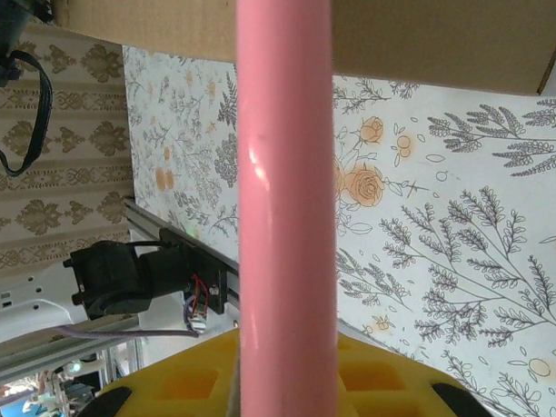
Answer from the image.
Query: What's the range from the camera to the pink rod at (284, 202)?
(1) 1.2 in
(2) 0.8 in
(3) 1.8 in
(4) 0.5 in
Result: 3
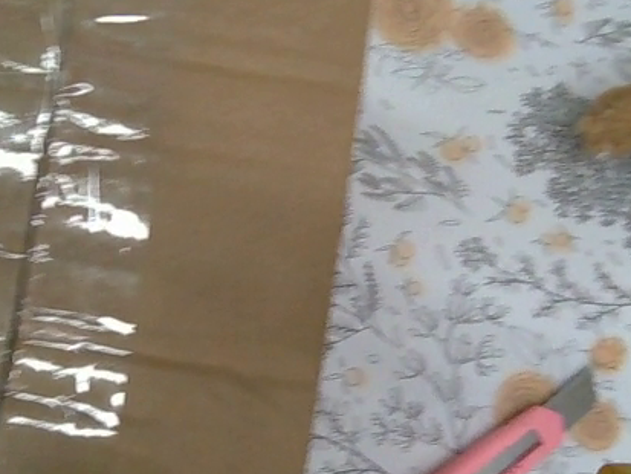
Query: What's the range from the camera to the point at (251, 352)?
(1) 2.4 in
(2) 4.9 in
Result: 2
